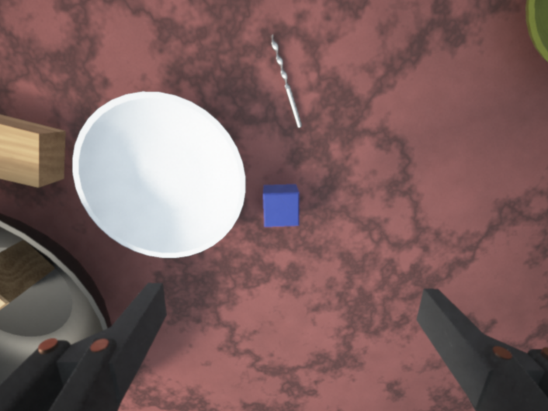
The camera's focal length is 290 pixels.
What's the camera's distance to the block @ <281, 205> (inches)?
7.1
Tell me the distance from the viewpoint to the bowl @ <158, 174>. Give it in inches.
7.5
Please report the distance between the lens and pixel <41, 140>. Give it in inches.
6.5
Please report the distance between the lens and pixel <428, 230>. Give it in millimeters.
212
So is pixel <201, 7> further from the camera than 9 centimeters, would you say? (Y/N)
Y
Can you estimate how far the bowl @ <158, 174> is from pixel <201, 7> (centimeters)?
10.3
